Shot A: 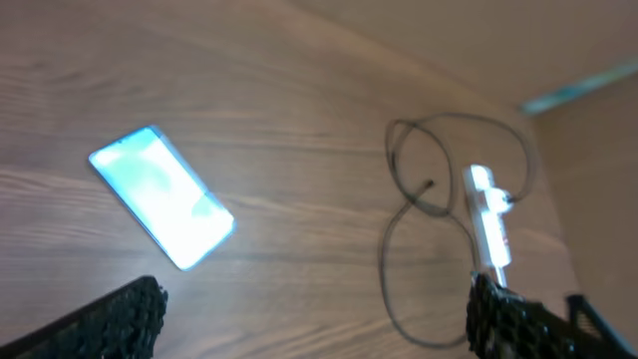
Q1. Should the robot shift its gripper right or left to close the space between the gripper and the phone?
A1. left

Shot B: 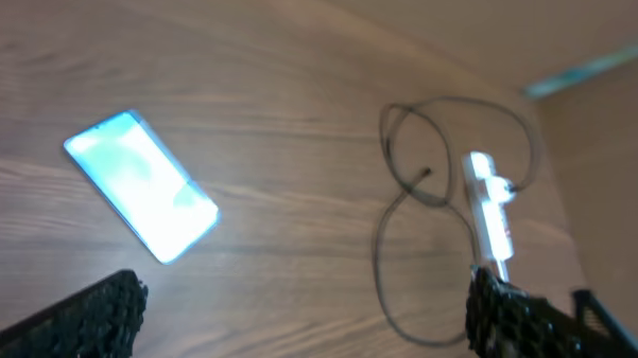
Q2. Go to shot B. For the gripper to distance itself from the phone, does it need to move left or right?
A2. right

